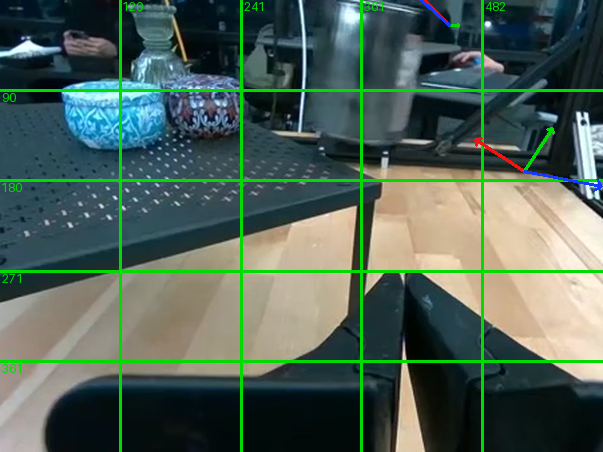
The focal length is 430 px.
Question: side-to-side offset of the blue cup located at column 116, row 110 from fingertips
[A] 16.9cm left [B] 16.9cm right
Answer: A

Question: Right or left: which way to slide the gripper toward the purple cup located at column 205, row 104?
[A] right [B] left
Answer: B

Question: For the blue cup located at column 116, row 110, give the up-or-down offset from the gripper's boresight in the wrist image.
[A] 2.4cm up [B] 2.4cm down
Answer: A

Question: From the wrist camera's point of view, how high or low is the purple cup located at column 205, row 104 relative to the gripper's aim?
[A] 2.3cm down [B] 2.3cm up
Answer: B

